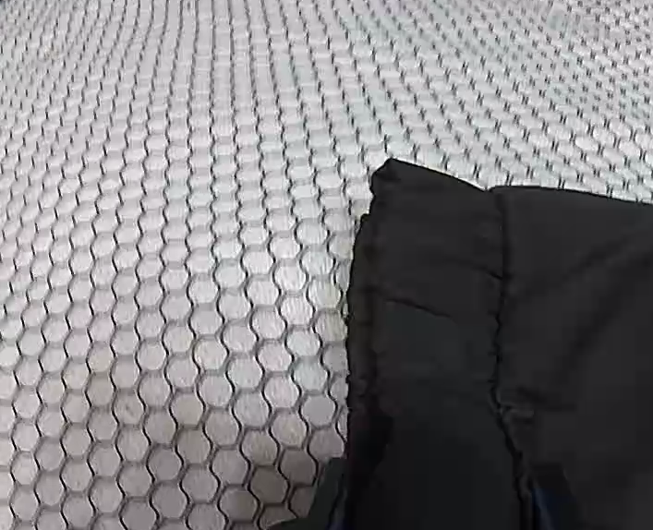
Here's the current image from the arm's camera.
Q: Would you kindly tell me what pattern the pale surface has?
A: A dark honeycomb-like mesh
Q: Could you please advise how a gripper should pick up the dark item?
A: Pinch a fold gently and lift slowly
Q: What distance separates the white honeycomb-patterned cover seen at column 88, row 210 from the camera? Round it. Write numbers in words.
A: eighteen centimetres
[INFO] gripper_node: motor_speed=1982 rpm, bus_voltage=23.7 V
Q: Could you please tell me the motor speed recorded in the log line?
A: 1982 rpm
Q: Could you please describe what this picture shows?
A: A piece of black fabric with a gathered, stitched edge is at the right, over a pale surface covered in a dark honeycomb-like mesh pattern.
